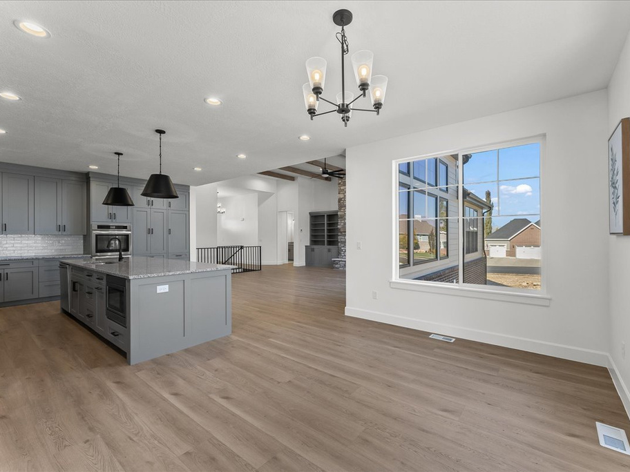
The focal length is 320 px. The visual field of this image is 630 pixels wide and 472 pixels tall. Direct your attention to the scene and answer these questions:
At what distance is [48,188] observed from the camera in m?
6.21

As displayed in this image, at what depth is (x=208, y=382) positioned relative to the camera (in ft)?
8.79

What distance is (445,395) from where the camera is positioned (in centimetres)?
239

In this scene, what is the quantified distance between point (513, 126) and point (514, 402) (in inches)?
106

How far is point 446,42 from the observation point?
2.16 meters

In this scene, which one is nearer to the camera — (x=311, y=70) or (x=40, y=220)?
(x=311, y=70)

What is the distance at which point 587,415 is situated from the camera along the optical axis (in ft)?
6.82

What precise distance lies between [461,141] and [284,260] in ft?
34.0

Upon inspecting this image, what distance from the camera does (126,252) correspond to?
22.8 ft

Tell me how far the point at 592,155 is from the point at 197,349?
171 inches

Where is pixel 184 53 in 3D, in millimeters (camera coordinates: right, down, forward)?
(-940, -1324, 2336)

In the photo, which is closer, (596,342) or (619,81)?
(619,81)

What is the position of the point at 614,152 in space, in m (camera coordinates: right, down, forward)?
(2.30, -0.64, 2.38)

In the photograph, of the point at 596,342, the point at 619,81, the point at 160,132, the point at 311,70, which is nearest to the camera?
the point at 311,70

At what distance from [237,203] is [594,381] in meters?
13.2

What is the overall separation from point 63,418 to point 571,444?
3189mm

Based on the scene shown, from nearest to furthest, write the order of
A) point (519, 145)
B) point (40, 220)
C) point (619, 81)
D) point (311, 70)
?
point (311, 70) < point (619, 81) < point (519, 145) < point (40, 220)

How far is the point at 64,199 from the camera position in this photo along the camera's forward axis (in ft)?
21.1

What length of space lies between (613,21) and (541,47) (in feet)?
1.23

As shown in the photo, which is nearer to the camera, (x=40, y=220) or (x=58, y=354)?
(x=58, y=354)

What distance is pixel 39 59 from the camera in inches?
95.5

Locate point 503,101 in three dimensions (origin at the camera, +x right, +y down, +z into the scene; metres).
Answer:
(1.88, -1.34, 3.11)

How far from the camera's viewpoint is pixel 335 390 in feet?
8.23
